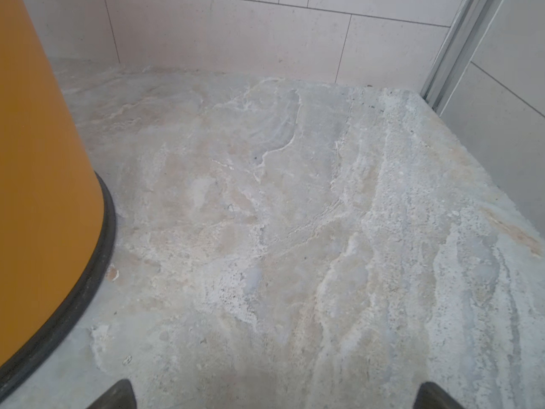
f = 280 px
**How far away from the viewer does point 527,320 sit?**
About 7.2 inches.

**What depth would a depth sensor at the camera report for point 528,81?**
About 12.6 inches.

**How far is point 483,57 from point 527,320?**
About 13.3 inches.

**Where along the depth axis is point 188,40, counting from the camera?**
About 16.1 inches.

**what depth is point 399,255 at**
About 8.4 inches.

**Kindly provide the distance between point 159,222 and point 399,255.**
About 7.2 inches.

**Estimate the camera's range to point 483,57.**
About 15.1 inches.

